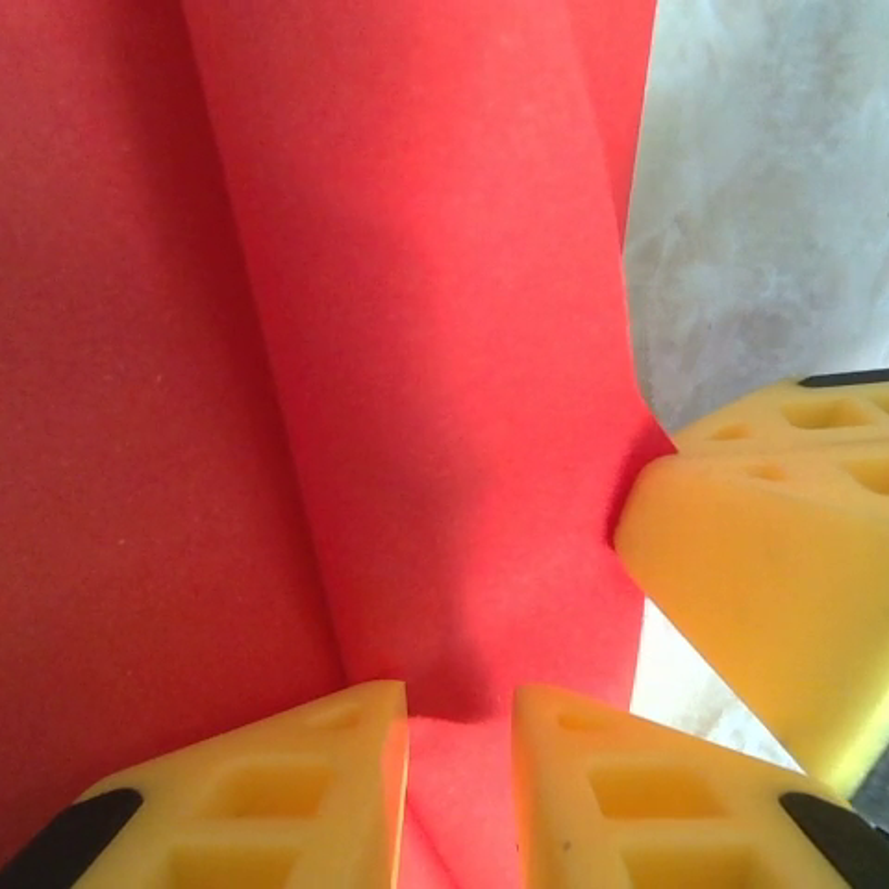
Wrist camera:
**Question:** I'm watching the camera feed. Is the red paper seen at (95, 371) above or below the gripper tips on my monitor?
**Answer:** above

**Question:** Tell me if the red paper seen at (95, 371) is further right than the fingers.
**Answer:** no

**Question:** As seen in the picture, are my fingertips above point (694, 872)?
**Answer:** yes

